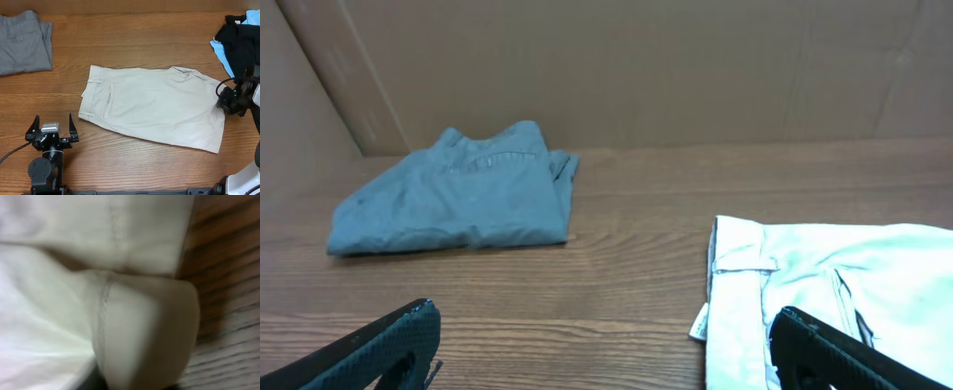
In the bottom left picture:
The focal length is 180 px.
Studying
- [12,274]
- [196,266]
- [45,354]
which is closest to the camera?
[196,266]

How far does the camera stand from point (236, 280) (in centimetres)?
7.3

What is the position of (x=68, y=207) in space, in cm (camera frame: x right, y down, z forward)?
(-2.7, -3.8, 7.6)

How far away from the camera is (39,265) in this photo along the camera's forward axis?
0.294 feet

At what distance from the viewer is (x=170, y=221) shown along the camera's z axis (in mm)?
70

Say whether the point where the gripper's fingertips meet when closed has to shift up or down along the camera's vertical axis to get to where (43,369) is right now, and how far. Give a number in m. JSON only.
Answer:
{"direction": "down", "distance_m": 0.021}

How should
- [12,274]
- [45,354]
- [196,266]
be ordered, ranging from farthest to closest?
1. [45,354]
2. [12,274]
3. [196,266]

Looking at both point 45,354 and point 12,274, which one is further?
point 45,354

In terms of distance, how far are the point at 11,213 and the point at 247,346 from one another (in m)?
0.13

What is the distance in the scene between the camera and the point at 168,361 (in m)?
0.08

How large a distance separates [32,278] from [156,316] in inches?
2.72

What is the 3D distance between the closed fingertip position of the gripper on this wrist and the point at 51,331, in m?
0.05

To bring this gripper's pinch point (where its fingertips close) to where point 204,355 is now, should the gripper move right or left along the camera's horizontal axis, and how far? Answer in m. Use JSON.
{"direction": "right", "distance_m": 0.040}

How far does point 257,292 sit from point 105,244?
67mm

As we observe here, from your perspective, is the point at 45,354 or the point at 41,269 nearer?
the point at 41,269

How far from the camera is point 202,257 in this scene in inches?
2.87

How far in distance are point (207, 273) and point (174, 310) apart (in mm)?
21

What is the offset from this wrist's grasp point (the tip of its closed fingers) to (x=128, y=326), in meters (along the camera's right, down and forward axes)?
(0.002, -0.020, -0.018)

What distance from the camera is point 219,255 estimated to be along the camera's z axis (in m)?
0.07

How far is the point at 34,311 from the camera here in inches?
4.06

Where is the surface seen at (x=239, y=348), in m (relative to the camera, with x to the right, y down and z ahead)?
(0.051, 0.026, 0.083)

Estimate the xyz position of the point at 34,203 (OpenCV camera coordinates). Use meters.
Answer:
(-0.044, -0.041, 0.079)

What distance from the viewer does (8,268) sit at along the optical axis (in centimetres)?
9.5

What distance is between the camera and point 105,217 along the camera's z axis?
7.5 cm

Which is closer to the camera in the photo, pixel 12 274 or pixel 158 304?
pixel 158 304

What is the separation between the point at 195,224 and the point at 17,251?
0.287 feet
